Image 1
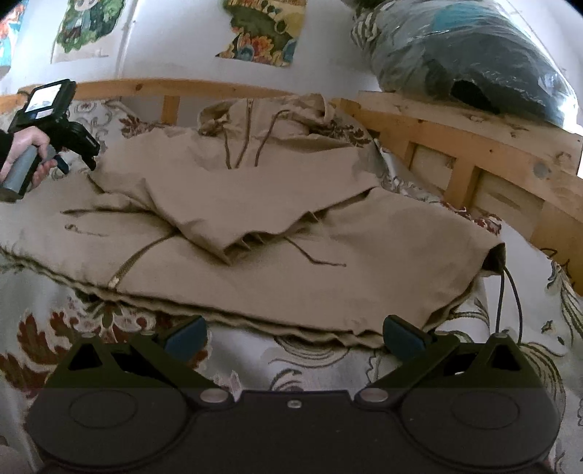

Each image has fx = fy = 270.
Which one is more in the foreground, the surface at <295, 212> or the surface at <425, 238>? the surface at <425, 238>
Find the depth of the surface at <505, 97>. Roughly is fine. 279 millimeters
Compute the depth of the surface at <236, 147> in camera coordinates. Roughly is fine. 516 millimeters
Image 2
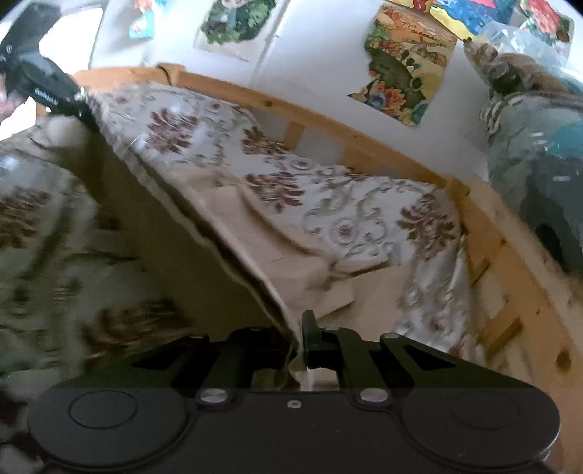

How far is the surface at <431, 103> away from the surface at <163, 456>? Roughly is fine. 919 millimeters
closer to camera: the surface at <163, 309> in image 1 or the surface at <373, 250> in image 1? the surface at <163, 309> in image 1
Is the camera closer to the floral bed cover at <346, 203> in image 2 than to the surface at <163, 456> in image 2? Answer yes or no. no
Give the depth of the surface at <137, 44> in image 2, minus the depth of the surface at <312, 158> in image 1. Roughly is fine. 240 millimeters
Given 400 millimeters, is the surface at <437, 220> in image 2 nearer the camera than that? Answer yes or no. no
